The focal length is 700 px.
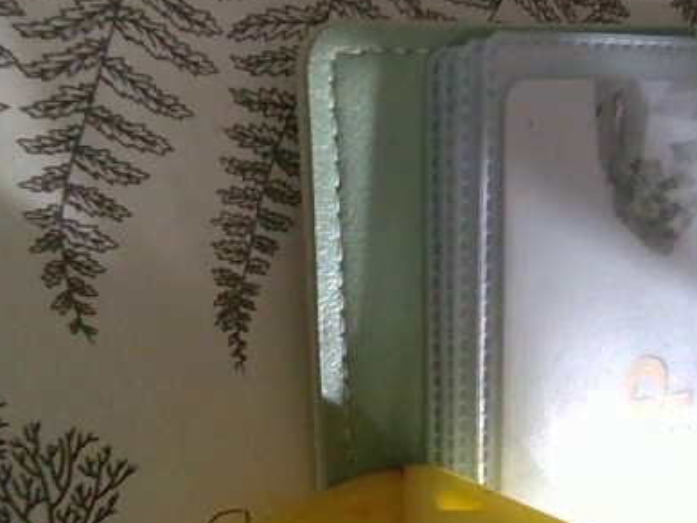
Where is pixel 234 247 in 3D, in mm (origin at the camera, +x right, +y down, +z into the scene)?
(-14, -2, 86)

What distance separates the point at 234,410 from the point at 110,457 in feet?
0.05

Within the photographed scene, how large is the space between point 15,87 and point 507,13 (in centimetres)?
6.2

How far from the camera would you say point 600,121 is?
84 mm

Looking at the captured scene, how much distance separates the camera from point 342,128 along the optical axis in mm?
81

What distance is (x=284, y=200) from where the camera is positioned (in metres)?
0.09

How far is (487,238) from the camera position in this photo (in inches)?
3.26

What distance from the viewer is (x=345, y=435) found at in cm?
8.8

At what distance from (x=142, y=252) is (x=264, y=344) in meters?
0.02

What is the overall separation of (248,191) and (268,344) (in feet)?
0.06

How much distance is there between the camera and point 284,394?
0.295 ft

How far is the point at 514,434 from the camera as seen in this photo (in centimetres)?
8.8

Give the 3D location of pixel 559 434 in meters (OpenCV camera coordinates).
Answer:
(0.027, 0.022, 0.090)

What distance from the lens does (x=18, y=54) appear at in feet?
0.25

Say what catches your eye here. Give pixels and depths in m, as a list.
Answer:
- card holder [349, 265]: 0.084 m
